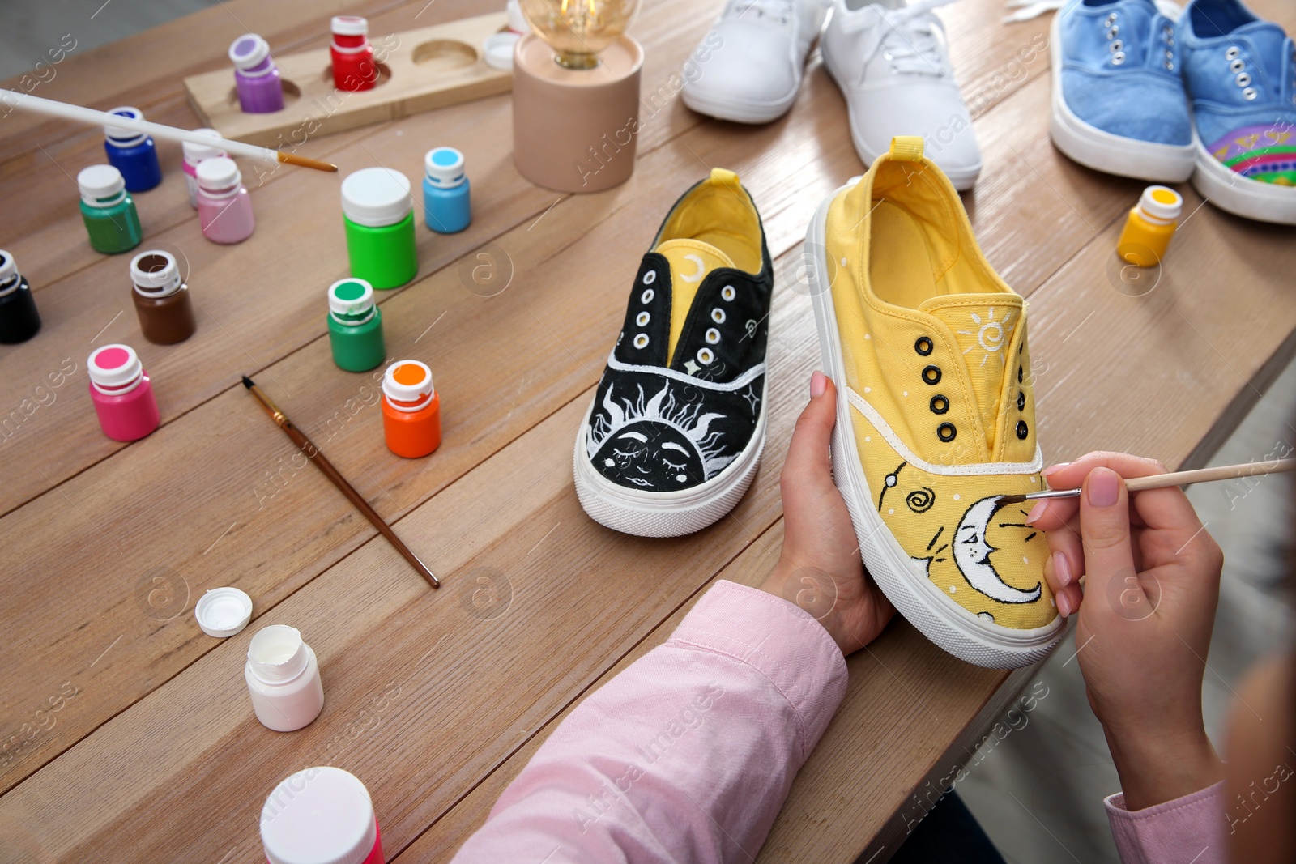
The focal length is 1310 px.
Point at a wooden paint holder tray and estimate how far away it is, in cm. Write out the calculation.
Pixel: (340, 110)
Edges: (202, 118), (511, 71)
Span in pixels = √((511 − 202)² + (118 − 71)²) = 313 px
Real span ≈ 20.6 cm
Distance from the camera = focal length × real span ÷ span in pixels = 1310 × 20.6 ÷ 313 = 86.2 cm
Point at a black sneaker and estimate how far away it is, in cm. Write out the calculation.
Pixel: (684, 373)
Edges: (645, 534), (735, 174)
Span in pixels = √((735 − 645)² + (534 − 174)²) = 371 px
Real span ≈ 18.3 cm
Distance from the camera = focal length × real span ÷ span in pixels = 1310 × 18.3 ÷ 371 = 64.6 cm
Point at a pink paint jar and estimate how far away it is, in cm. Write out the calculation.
Pixel: (122, 393)
Edges: (105, 345), (138, 440)
Span in pixels = √((138 − 105)² + (440 − 345)²) = 101 px
Real span ≈ 4.9 cm
Distance from the camera = focal length × real span ÷ span in pixels = 1310 × 4.9 ÷ 101 = 63.6 cm
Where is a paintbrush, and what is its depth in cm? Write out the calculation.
Pixel: (338, 479)
Edges: (243, 378), (440, 585)
Span in pixels = √((440 − 243)² + (585 − 378)²) = 286 px
Real span ≈ 14.5 cm
Distance from the camera = focal length × real span ÷ span in pixels = 1310 × 14.5 ÷ 286 = 66.4 cm
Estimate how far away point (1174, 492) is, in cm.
55.6
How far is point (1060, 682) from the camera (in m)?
0.779
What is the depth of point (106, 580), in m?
0.610
